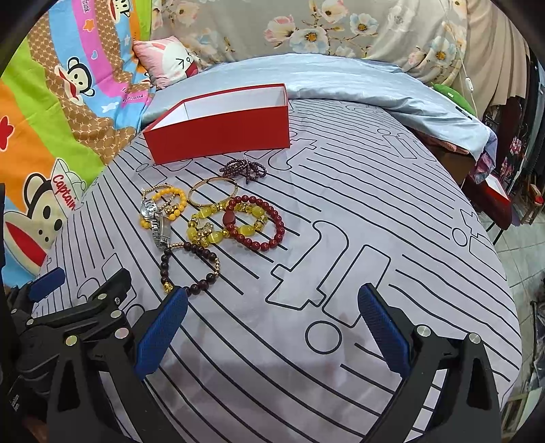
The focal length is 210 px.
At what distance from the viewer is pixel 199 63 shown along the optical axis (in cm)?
91.7

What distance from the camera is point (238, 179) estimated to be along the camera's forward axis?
0.26 metres

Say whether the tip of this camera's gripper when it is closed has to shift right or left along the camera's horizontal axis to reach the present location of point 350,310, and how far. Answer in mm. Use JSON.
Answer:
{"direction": "right", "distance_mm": 56}

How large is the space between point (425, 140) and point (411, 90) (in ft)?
0.97

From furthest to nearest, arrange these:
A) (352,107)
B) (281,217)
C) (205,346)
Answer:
1. (352,107)
2. (281,217)
3. (205,346)

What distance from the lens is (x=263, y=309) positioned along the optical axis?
5.85 inches

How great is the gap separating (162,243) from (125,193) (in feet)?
0.52

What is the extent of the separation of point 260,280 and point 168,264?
0.09 metres

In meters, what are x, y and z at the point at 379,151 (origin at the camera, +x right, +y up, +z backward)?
(0.159, 0.117, -0.273)

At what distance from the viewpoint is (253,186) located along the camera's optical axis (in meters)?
0.24

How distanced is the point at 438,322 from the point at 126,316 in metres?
0.27

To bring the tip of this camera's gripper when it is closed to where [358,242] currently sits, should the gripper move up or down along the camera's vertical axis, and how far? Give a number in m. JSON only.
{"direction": "up", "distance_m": 0.024}

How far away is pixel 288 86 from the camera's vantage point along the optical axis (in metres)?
0.44

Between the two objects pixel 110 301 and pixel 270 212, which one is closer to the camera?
pixel 110 301

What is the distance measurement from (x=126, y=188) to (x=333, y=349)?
1.152ft

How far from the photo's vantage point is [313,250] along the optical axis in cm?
17.9

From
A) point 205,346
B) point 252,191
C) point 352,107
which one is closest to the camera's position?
point 205,346

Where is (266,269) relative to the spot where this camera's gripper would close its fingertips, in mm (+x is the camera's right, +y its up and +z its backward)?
(-7, 3, -42)

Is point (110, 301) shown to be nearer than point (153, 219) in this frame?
Yes

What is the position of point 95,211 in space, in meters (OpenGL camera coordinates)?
(-0.287, 0.028, -0.250)

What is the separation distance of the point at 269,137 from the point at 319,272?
20.3 centimetres

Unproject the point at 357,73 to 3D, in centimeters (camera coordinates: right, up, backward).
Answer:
(35.1, 65.8, -65.8)

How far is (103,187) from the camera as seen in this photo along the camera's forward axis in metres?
0.29

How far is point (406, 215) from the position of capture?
0.636 ft

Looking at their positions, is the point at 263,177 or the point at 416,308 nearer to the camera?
the point at 416,308

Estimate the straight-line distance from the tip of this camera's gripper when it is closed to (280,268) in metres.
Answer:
0.04

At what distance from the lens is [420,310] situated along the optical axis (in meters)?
0.13
